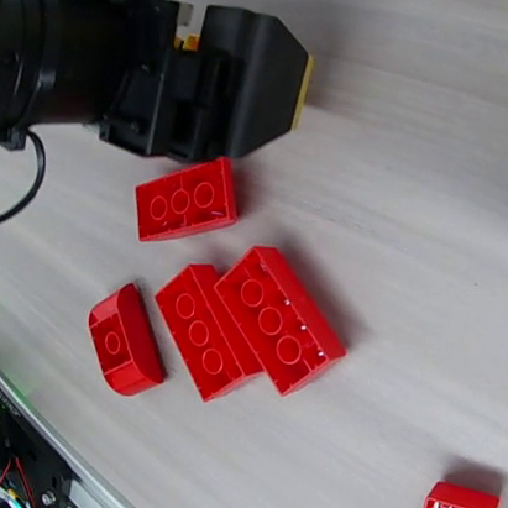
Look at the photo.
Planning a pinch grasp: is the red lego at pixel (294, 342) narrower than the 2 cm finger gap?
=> Nope.
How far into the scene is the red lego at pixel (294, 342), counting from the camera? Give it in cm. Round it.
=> 23
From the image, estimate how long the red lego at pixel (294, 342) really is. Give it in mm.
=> 63
